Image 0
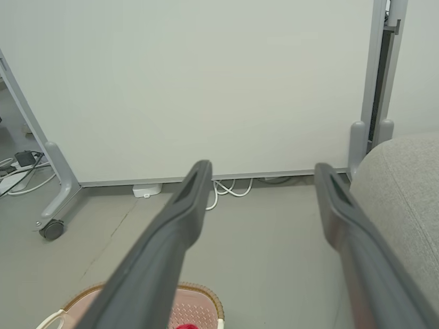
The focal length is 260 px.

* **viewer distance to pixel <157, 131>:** 32.3 inches
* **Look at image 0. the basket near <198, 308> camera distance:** 19.2 inches
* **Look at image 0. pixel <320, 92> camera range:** 26.0 inches
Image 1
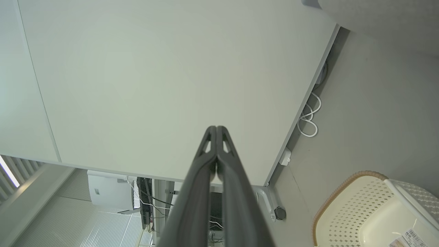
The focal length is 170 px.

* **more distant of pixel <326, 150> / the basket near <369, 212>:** Pixel <326, 150>
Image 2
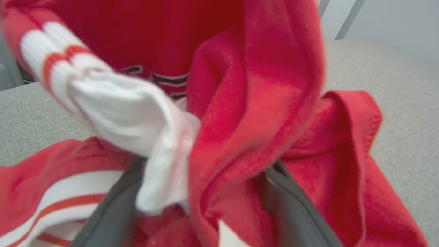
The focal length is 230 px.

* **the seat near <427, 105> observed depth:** 15.5 inches
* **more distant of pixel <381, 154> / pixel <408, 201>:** Pixel <381, 154>
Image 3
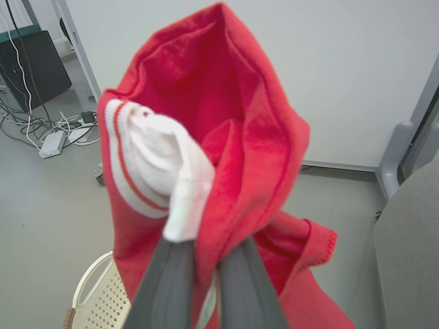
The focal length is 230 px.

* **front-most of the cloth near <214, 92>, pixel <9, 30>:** The cloth near <214, 92>
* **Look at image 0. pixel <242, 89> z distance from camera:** 27.4 inches
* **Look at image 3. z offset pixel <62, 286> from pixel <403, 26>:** 3.7 inches
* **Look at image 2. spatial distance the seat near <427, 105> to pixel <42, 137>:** 21.6 inches
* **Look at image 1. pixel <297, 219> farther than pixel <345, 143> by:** 7.5 inches
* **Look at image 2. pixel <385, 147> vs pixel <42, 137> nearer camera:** Pixel <42, 137>
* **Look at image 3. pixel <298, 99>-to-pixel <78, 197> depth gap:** 7.4 inches
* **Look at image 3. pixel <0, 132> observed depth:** 51.7 inches
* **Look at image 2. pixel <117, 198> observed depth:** 2.8 inches
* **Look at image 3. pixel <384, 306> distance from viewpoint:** 15.1 inches
